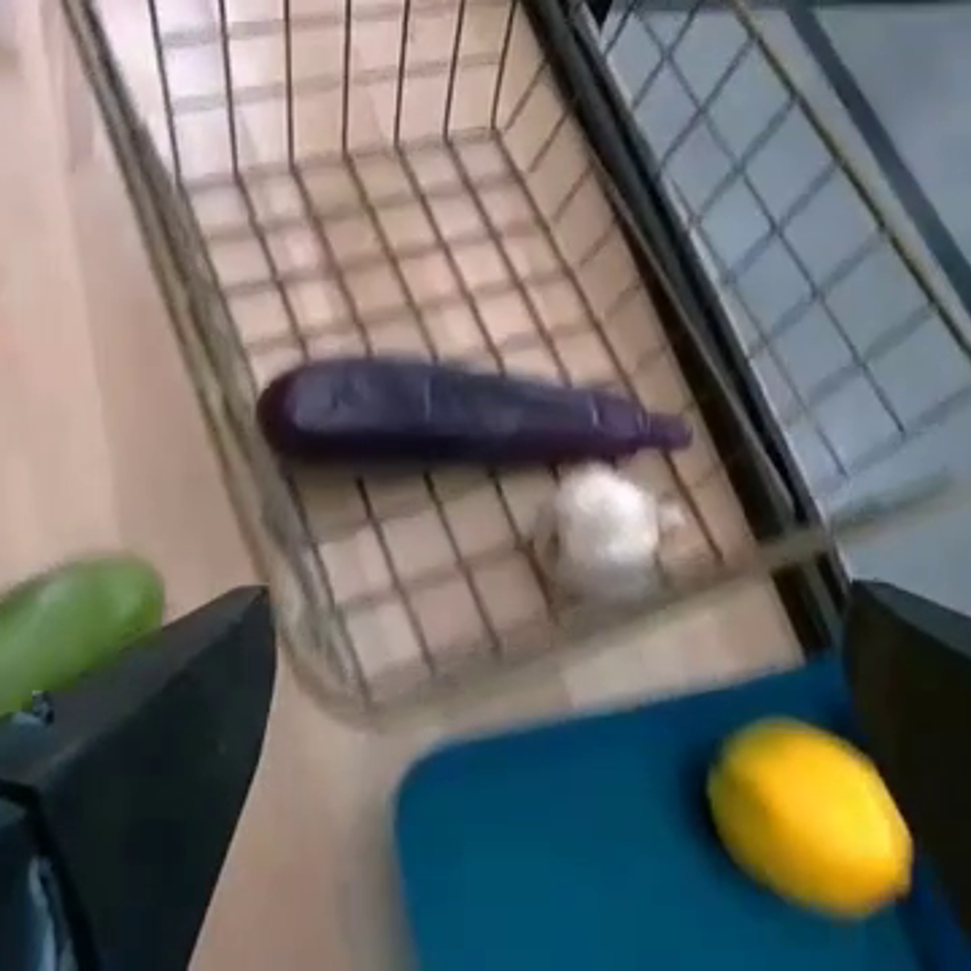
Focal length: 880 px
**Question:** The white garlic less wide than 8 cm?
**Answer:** yes

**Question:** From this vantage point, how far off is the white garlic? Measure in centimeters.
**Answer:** roughly 30.6 cm

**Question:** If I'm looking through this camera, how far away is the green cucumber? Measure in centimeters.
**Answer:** roughly 25.9 cm

